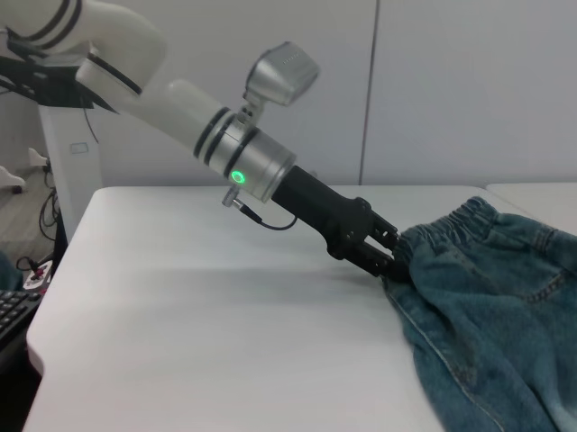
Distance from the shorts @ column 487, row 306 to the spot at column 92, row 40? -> 0.387 meters
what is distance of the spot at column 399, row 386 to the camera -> 0.396 meters
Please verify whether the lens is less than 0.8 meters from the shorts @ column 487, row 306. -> yes
